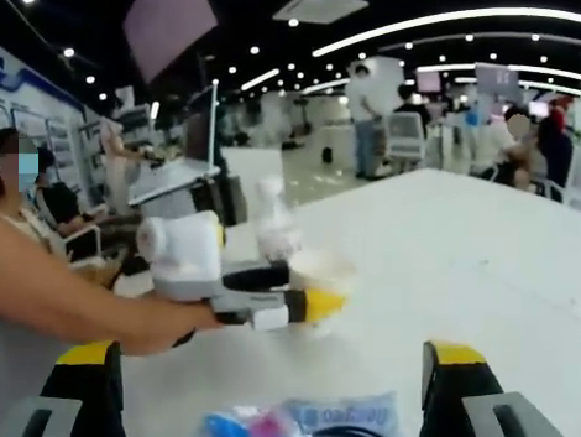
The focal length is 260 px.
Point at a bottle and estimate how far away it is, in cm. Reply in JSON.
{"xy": [278, 233], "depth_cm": 32.7}
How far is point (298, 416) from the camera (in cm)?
18.6
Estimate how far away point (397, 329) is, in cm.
27.9
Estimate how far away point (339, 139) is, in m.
4.67
